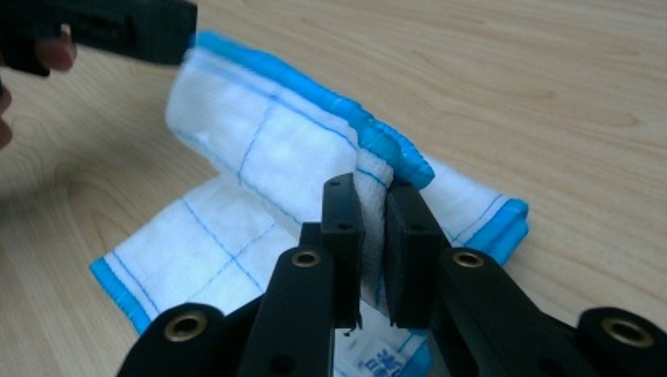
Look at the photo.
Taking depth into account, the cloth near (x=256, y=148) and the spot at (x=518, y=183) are 13 cm apart.
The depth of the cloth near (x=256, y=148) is 11 cm.
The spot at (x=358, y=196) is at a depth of 9 cm.
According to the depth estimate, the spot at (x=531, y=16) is 26 cm from the camera.
